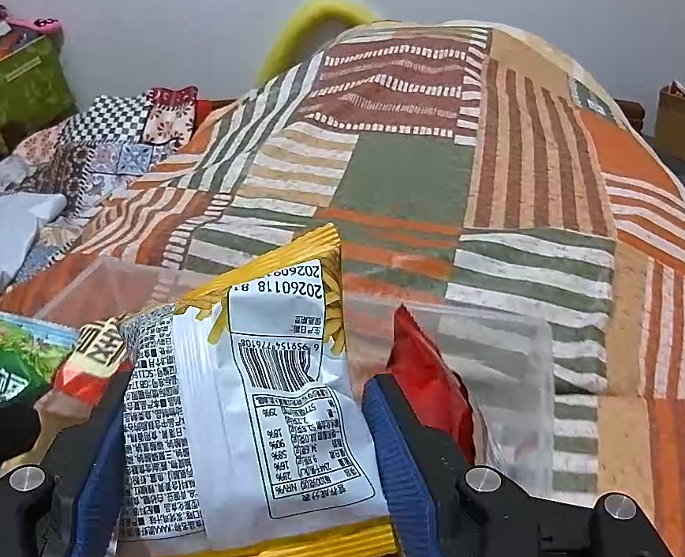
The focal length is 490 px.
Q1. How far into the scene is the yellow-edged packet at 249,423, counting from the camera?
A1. 9.7cm.

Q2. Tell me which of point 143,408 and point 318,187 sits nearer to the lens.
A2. Point 143,408.

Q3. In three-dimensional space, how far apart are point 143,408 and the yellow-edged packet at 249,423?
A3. 2.3cm.

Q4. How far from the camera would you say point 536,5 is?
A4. 121.0cm.

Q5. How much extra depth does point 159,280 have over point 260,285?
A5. 15.0cm.

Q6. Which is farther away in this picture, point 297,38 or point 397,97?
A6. Point 297,38.

